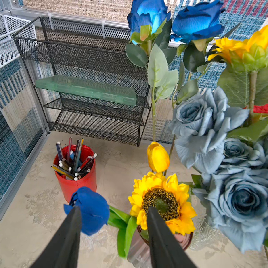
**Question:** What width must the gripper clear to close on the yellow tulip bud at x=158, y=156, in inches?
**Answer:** roughly 1.3 in

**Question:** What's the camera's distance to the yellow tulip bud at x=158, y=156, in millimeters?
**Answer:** roughly 226 mm

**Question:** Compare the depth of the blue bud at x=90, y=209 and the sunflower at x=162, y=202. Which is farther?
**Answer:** the sunflower

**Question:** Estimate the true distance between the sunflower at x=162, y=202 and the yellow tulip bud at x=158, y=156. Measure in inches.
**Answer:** roughly 2.4 in

